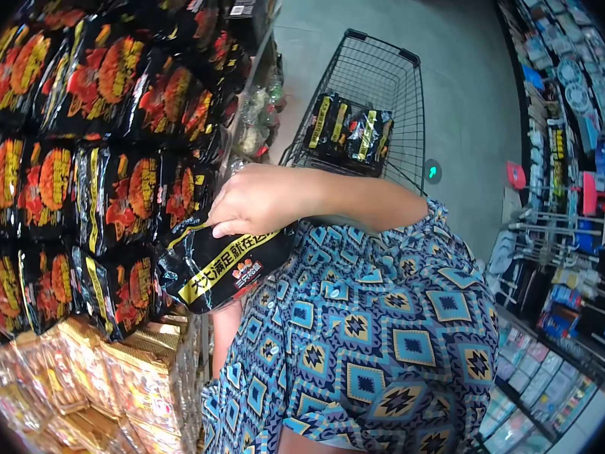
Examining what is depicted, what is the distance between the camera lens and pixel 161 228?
442 mm

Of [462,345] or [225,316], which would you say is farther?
[225,316]

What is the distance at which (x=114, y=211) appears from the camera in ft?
1.024

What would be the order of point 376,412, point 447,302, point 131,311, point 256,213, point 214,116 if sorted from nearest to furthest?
1. point 376,412
2. point 447,302
3. point 256,213
4. point 131,311
5. point 214,116

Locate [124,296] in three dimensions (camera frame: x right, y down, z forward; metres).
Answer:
(-0.356, 0.138, 0.349)

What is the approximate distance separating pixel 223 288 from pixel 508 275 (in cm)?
250.9

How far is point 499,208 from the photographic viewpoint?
1.460 metres

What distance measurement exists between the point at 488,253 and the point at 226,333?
2124mm

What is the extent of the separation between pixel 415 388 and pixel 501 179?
222.1cm

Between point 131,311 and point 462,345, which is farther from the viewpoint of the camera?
point 131,311

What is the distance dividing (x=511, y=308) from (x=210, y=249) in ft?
7.930

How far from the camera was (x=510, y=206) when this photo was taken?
149.7cm

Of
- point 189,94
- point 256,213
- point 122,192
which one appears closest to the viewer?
point 256,213

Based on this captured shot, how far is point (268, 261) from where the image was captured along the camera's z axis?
0.325 meters

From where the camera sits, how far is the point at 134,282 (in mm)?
381

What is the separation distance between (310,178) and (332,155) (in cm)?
48.5

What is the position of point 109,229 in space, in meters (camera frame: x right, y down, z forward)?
(-0.342, 0.006, 0.306)

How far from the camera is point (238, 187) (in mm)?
237

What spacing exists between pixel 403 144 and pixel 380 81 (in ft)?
1.301

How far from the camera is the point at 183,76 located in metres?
0.357

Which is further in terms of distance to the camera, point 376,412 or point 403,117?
point 403,117

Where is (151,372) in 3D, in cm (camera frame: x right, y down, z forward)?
(-33.6, 32.3, 35.9)

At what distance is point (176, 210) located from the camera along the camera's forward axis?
1.550ft
